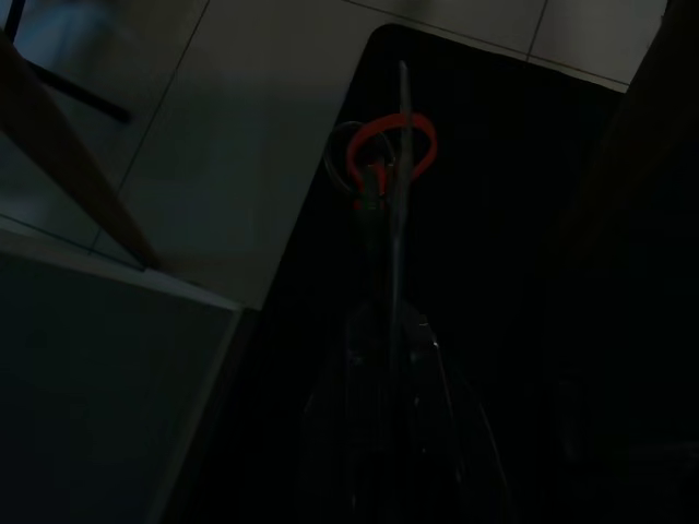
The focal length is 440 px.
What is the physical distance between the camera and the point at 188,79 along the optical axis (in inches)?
31.53

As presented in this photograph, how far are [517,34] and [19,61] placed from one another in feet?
2.508

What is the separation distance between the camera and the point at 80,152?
43.6 centimetres

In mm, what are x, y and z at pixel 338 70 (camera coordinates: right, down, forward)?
(-20, -346, 780)

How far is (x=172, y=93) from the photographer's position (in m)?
0.798

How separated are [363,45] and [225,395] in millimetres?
647

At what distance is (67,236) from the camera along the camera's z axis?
772 millimetres

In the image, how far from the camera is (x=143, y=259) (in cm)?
70.3

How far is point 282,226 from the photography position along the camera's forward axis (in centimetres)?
72.4

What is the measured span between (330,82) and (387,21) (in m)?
0.162

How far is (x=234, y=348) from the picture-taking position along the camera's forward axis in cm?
63.7

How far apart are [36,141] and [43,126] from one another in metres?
0.015

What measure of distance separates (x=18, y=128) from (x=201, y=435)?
432 millimetres

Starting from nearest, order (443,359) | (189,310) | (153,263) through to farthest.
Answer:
(443,359) < (189,310) < (153,263)

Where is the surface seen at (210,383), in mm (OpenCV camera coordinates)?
(-192, 167, 600)

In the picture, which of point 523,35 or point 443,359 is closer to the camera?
point 443,359

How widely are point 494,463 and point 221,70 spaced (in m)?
0.871

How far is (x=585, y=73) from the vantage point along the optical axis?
2.494 feet

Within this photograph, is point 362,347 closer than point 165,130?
Yes

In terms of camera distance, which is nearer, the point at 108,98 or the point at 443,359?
the point at 443,359

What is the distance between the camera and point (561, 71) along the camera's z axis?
30.35 inches

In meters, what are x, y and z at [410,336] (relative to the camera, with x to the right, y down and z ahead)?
(0.011, 0.014, 0.080)

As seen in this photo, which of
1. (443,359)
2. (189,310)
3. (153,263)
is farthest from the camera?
(153,263)
